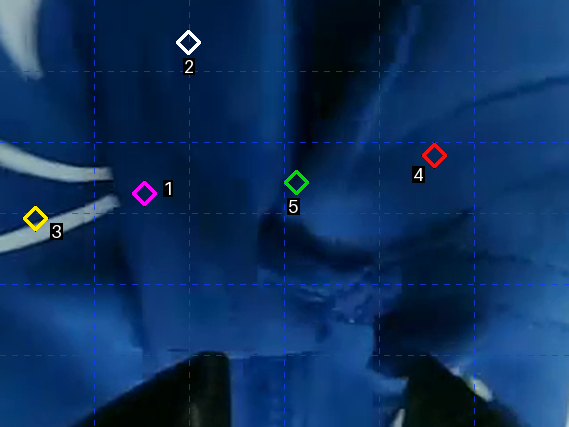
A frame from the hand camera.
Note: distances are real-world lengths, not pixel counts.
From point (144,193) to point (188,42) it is 0.03 metres.
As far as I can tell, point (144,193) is 0.15 metres from the camera.
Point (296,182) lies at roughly 0.15 metres from the camera.
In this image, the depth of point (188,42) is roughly 0.15 metres.
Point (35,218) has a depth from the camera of 0.15 metres.
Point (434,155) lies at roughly 0.15 metres from the camera.
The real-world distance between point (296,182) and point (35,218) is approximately 0.05 metres.
